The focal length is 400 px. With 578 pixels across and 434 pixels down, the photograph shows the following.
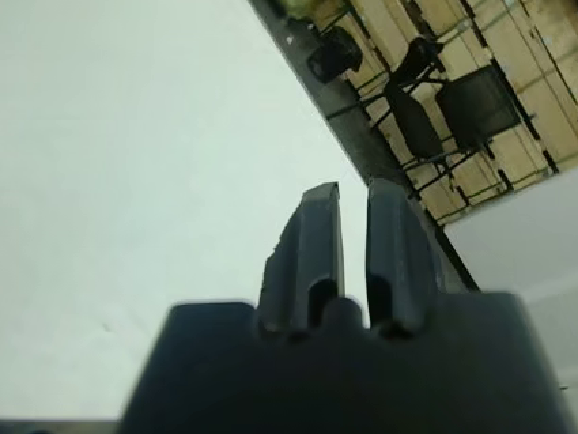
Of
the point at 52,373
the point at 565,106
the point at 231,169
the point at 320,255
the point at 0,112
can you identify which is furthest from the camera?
the point at 565,106

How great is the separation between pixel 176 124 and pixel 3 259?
176 mm

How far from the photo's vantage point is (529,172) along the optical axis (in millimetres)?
2391

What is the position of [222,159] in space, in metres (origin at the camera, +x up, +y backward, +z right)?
(0.054, -0.393, -0.061)

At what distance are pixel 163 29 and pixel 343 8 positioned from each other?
96.00 inches

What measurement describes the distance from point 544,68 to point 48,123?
2680mm

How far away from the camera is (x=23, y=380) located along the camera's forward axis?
0.222 m

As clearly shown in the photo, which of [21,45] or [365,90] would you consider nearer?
[21,45]

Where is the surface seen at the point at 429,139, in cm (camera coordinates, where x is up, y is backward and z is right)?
(43.4, -215.7, 77.8)

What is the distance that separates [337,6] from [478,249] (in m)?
1.824

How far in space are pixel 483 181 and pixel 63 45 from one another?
8.726 feet

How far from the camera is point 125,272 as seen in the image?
282 mm

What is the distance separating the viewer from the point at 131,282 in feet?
0.929

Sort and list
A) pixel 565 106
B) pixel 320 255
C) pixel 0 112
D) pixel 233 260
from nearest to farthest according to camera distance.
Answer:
pixel 320 255 < pixel 0 112 < pixel 233 260 < pixel 565 106

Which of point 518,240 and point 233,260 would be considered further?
point 518,240

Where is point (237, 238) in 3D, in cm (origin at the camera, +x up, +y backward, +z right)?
(-1.9, -36.3, -4.4)

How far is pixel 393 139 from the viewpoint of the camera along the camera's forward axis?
8.663 feet

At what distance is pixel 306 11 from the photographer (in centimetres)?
240.0

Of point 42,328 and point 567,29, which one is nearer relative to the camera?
point 42,328

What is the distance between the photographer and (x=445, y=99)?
90.25 inches

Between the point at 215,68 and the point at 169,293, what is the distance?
262mm

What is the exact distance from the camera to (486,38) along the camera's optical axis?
2320 mm

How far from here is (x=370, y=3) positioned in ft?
7.994
